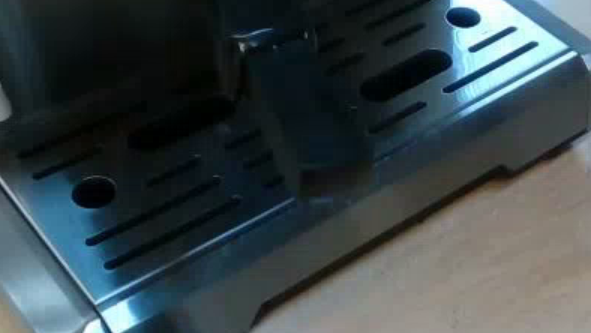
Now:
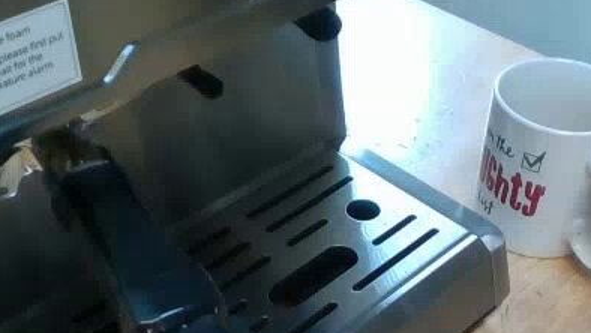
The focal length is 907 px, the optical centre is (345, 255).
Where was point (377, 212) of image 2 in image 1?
[477, 20]
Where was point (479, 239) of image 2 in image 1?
[579, 56]
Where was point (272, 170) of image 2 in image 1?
out of view
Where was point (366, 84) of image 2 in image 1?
out of view
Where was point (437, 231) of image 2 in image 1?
[536, 45]
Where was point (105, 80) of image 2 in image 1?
out of view
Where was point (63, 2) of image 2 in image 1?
out of view
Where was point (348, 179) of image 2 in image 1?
out of view
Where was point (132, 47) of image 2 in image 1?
out of view
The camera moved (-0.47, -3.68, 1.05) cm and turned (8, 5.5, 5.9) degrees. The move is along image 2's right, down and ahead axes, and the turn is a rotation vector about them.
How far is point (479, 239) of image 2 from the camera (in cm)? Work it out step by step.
Match in image 1: (579, 56)
Lens distortion: small
Without the rotation = (579, 56) rotated by (-8, -5.5, -5.9) degrees = (470, 170)
Parallax in y = 170 - 239 = -69 px
Pixels from centre = 170 - 255 = -85 px
Depth = (focal length × move down - pixels from centre × move ahead) / parallax = (907 × (-3.68) - (-85) × 1.05) / (-69) = (-3337.76 - (-89.25)) / (-69) = -3248.51 / (-69) = 47.1 cm
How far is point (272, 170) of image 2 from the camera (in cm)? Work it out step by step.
Match in image 1: out of view, so can't triangulate
Depth by eye ≈ 50.7 cm
